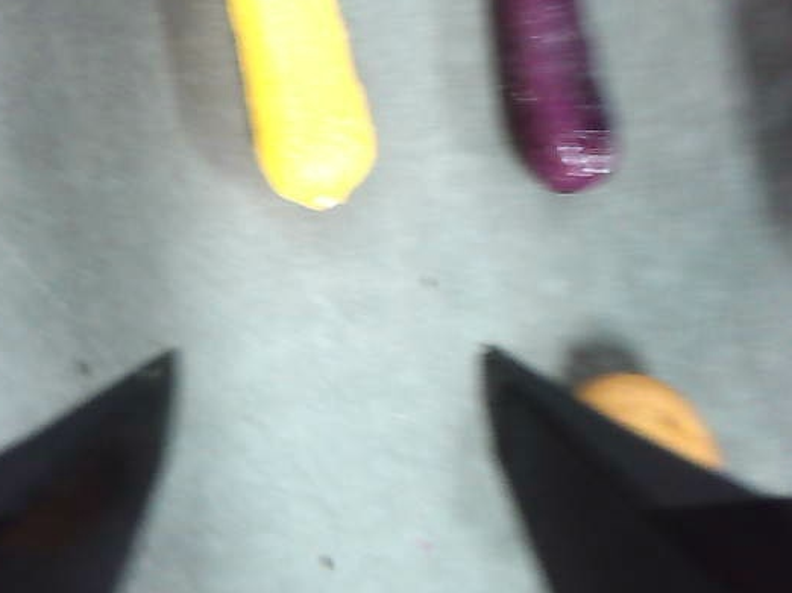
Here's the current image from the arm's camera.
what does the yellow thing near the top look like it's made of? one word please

plastic

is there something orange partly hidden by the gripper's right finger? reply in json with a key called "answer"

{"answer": "yes"}

how much do i slide the jaws over and up or down so they're lined up on the corn located at x=292, y=40
Answer in a sentence.

That's 14 mm to the left and 48 mm up.

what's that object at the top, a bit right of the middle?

looks like a purple eggplant

